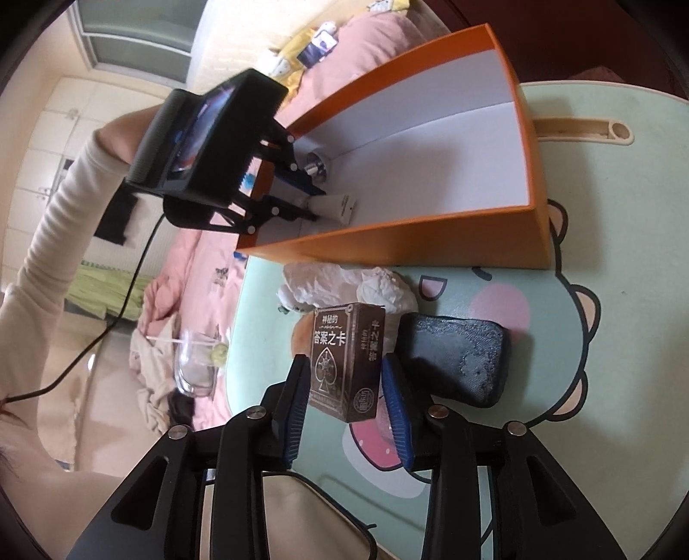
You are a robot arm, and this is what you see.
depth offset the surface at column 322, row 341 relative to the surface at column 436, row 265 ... -2.8 cm
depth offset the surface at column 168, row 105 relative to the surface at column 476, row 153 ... -4.3 cm
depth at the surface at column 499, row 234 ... 9.1 cm
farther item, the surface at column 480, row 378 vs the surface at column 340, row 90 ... The surface at column 340, row 90
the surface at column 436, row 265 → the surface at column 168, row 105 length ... 20.4 cm
